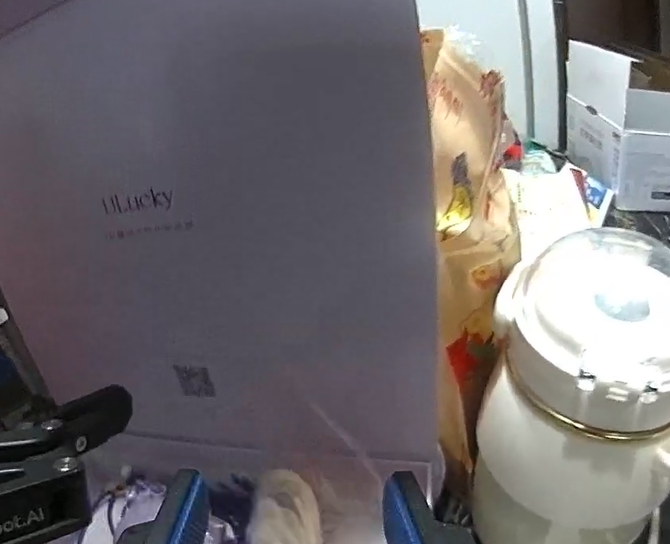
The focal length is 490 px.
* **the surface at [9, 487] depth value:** 3 inches
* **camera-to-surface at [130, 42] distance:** 6 inches
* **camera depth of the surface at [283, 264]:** 7 inches
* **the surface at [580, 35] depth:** 113 inches
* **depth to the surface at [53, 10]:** 6 inches
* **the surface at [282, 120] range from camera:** 6 inches
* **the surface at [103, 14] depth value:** 6 inches
